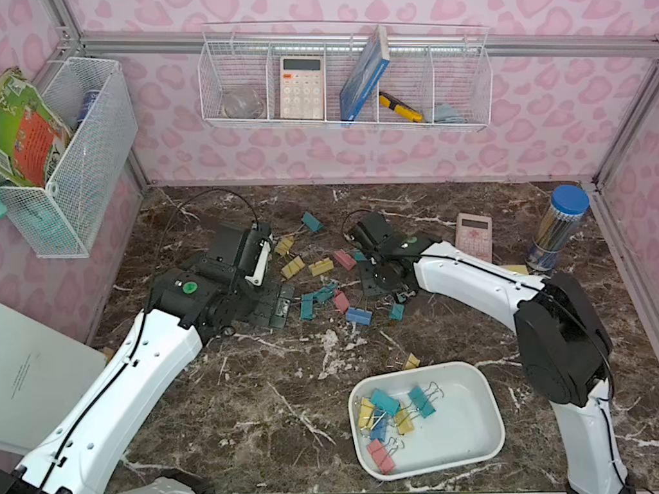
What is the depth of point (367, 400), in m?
0.857
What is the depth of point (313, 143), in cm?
119.2
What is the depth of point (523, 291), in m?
0.570
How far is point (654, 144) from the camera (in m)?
1.081
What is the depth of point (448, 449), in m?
0.819
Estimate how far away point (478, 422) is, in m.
0.848
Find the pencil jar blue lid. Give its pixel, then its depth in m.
(569, 202), 0.927 m
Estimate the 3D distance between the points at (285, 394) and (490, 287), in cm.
47.6
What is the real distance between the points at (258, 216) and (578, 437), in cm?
81.4
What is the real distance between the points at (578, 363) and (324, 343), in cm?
51.8
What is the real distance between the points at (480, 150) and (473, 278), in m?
0.659
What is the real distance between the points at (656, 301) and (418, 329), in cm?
54.9
